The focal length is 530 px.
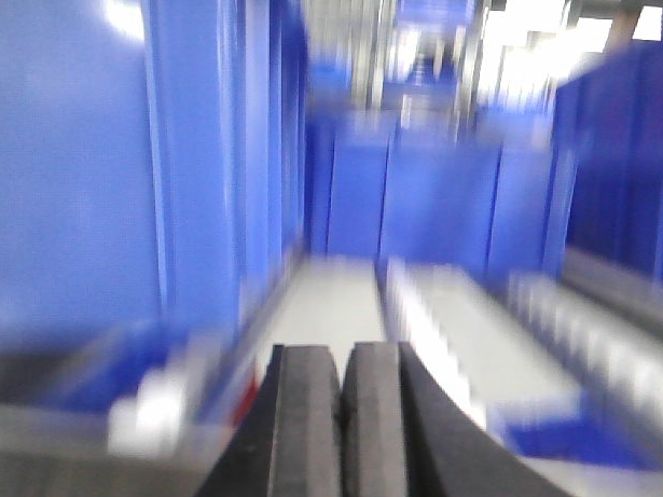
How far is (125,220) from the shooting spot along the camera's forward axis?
0.803 feet

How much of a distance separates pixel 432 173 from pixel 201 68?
0.448 metres

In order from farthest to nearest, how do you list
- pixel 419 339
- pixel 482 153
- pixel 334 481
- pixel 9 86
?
pixel 482 153
pixel 419 339
pixel 9 86
pixel 334 481

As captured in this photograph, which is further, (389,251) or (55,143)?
(389,251)

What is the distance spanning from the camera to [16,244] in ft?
0.781

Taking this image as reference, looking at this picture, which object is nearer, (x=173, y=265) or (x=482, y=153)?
(x=173, y=265)

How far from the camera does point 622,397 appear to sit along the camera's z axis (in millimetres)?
383

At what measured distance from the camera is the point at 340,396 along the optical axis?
93 millimetres

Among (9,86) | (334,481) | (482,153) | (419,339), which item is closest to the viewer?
(334,481)

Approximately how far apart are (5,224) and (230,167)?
10.0 centimetres

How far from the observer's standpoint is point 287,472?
0.237 feet

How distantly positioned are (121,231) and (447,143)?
0.469 metres

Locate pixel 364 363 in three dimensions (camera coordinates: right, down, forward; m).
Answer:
(0.006, 0.021, 0.097)

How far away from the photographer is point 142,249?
0.249 m

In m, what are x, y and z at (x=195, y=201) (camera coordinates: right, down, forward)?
(-0.064, -0.022, 0.252)

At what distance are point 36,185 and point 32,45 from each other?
59 mm

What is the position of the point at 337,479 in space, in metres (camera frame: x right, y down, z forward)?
(0.001, 0.031, 0.073)

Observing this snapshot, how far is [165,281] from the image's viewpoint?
257mm

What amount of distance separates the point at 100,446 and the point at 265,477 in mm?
171

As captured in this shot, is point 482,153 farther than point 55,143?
Yes

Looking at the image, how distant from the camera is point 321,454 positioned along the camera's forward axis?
0.076 m

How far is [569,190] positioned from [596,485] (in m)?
0.500

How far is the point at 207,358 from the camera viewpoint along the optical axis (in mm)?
264
